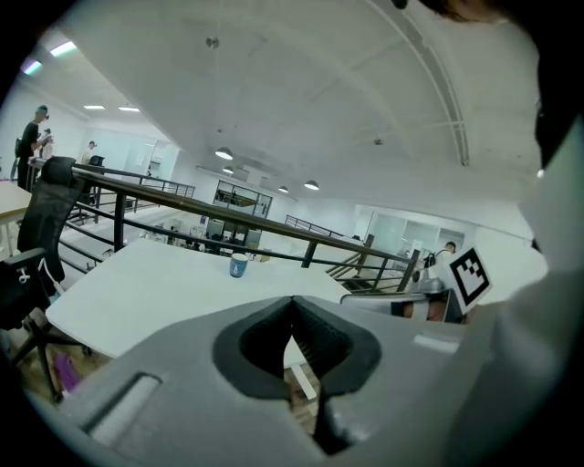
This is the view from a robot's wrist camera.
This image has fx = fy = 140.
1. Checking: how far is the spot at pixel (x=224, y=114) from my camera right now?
278.9 cm.
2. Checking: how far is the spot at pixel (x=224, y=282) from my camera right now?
50.8 cm.
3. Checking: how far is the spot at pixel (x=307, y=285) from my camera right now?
74.4 cm.
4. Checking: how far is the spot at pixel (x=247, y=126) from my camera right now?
337.2 cm.
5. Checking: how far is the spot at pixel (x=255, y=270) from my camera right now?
71.3 cm.
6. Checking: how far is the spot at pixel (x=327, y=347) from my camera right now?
6.7 cm.
